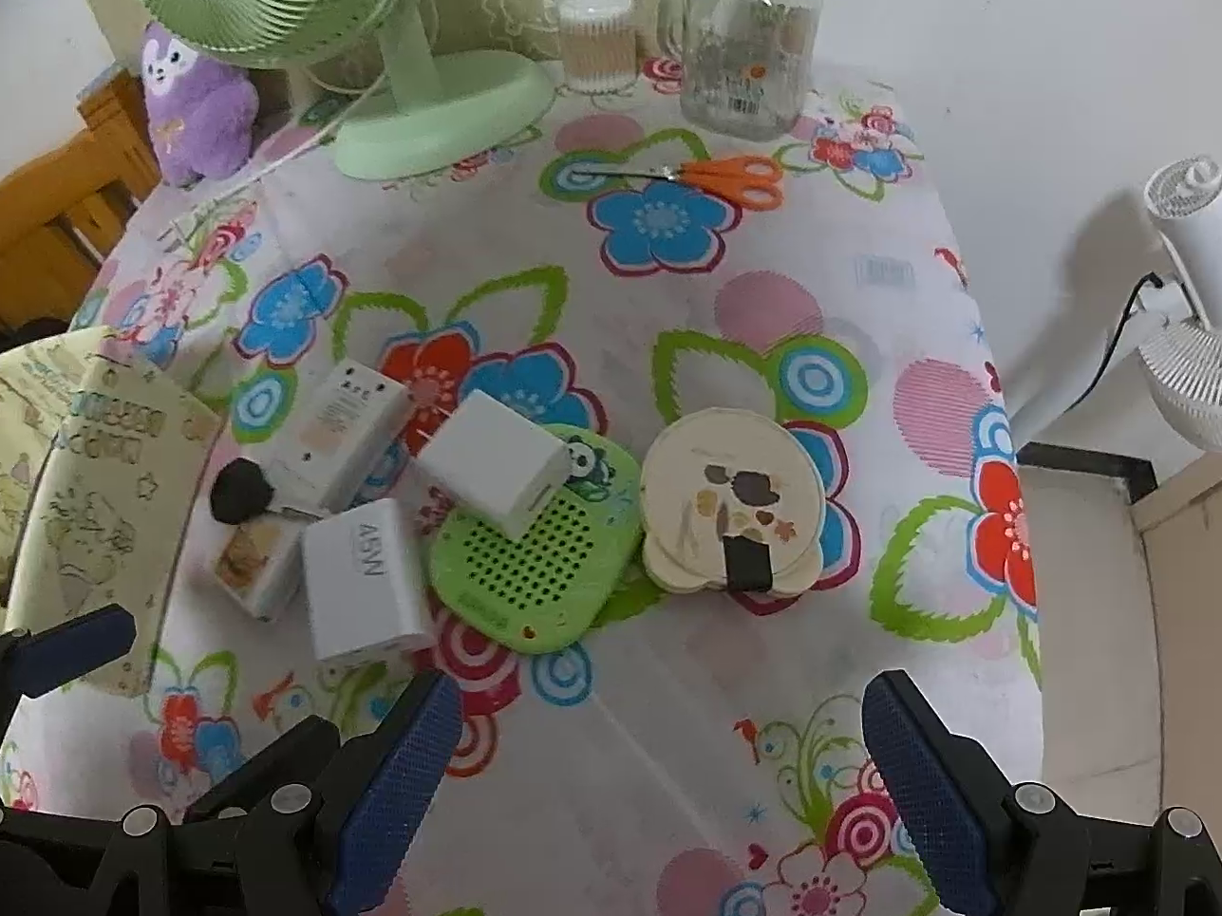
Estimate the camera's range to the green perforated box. Looks like 22 centimeters.
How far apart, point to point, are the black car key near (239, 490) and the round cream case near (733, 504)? Close to 21 centimeters.
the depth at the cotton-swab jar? Approximately 31 centimeters.
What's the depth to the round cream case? It's about 22 centimeters away.
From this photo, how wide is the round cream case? That'd be about 7 centimeters.
